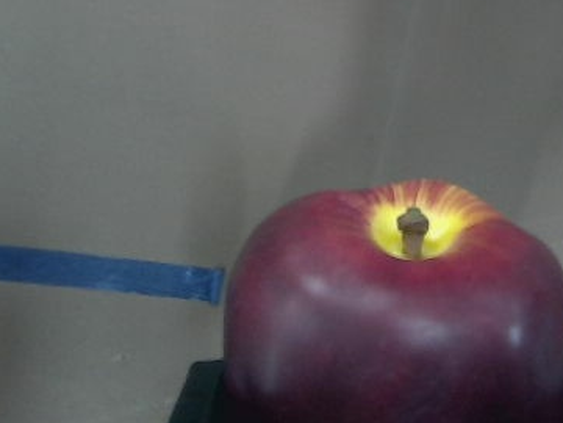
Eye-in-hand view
Seen from the camera, the red apple lies at a depth of 5.6 in.
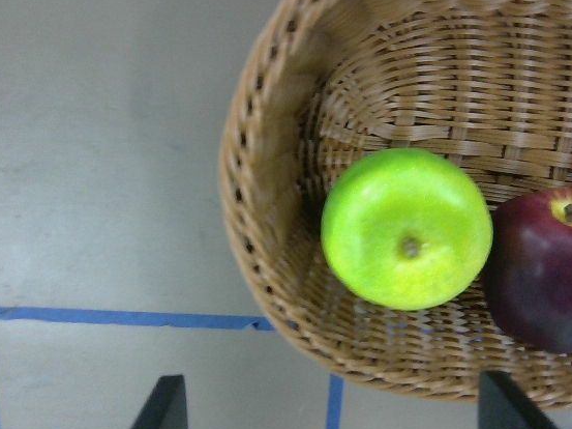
Seen from the camera, the red apple lies at a depth of 9.7 in.
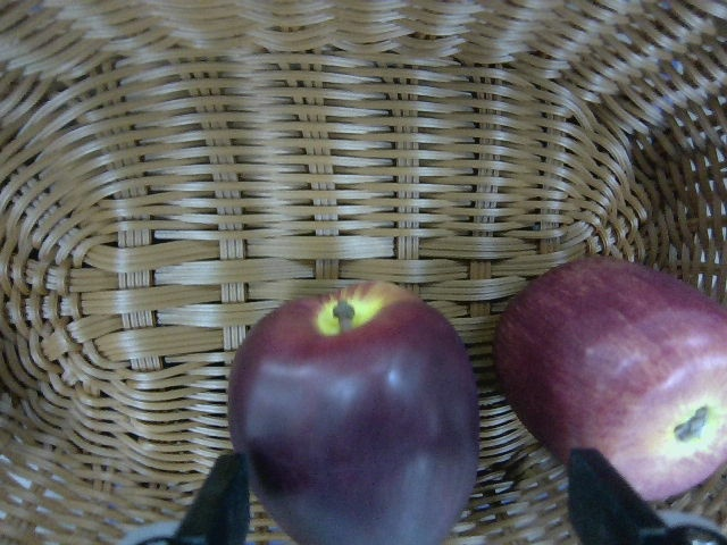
Seen from the camera, the red apple at pixel (354, 413) lies at a depth of 5.4 in.
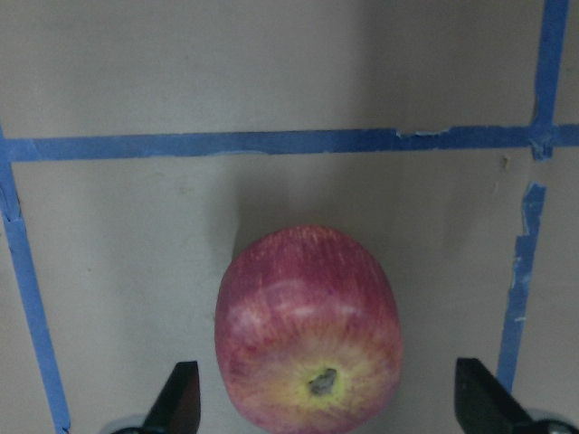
Seen from the camera, the red apple lies at a depth of 5.4 in.
